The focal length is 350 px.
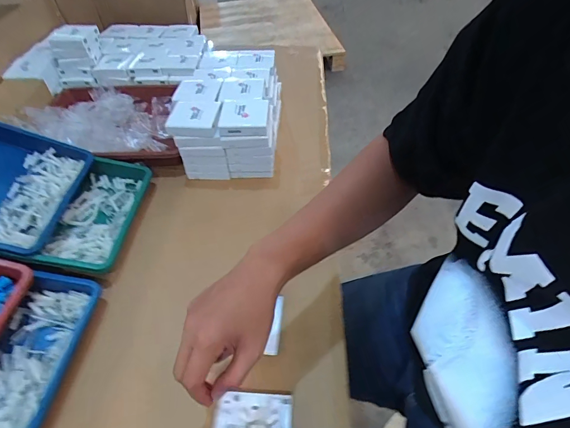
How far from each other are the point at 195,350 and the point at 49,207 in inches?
16.52

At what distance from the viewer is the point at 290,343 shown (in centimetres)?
46.7

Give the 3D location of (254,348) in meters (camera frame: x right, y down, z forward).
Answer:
(-0.031, 0.135, 0.346)

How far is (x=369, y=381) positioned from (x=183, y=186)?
1.552ft

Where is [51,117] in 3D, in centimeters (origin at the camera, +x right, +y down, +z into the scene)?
(-48.6, -20.0, 70.4)

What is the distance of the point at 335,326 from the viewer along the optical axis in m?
0.494

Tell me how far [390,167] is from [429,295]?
0.523 ft

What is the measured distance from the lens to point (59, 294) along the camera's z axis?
19.51 inches

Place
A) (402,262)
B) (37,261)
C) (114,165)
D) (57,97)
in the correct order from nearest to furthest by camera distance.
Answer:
(37,261) < (114,165) < (57,97) < (402,262)

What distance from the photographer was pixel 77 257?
544mm

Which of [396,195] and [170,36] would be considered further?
[170,36]

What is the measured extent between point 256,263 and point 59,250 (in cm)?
37.4

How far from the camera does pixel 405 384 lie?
43.0 cm

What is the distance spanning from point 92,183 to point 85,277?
21.4cm

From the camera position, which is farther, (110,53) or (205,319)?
(110,53)

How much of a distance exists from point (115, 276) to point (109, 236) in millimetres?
70

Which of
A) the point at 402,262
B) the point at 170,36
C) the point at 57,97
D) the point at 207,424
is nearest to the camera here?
the point at 207,424

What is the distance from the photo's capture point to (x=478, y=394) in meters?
0.295

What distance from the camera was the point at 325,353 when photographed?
467 mm

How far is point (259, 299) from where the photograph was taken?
355 millimetres

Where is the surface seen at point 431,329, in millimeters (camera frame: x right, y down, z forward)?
(157, 124, 380)

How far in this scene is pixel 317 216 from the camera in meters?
0.414

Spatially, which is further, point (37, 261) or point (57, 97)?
point (57, 97)
